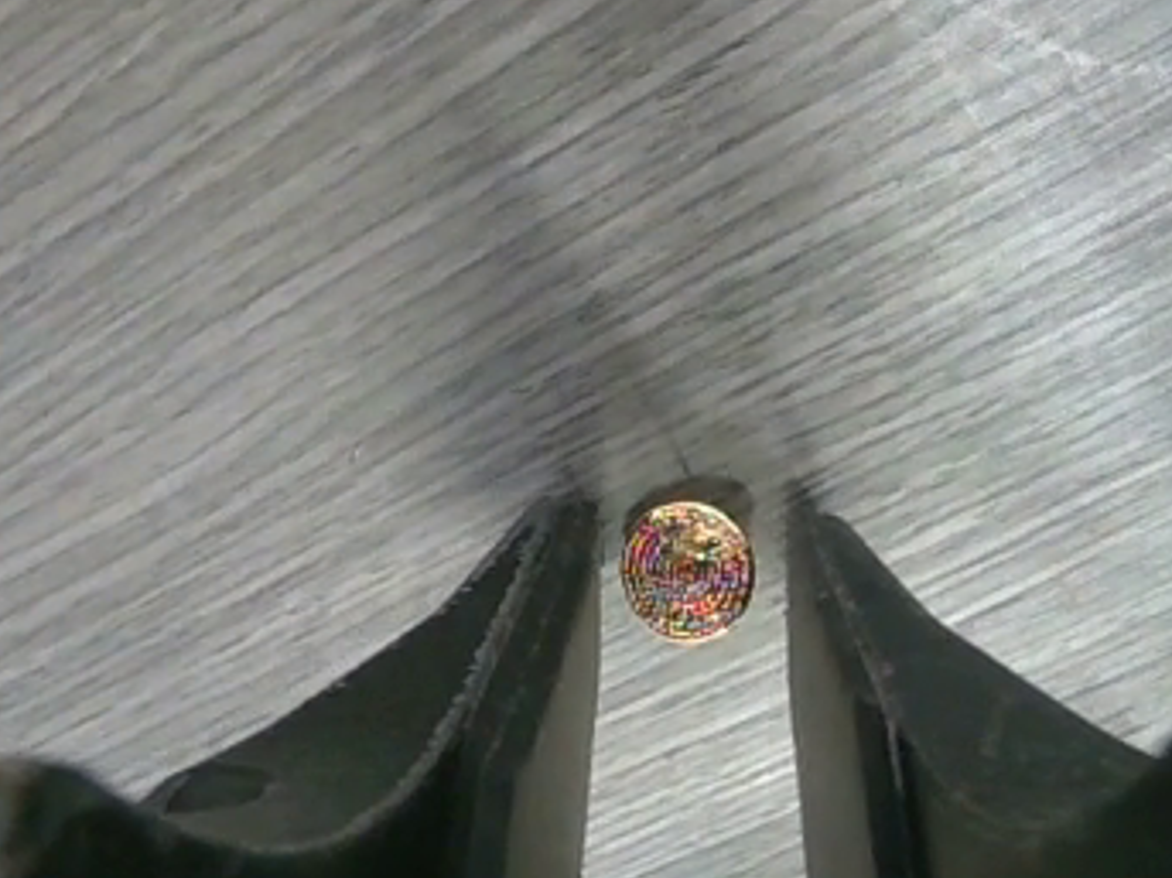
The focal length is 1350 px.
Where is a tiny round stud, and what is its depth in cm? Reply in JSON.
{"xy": [688, 558], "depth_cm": 15.0}
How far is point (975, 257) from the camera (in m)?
0.137
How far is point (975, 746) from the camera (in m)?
0.079
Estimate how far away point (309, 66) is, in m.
0.128
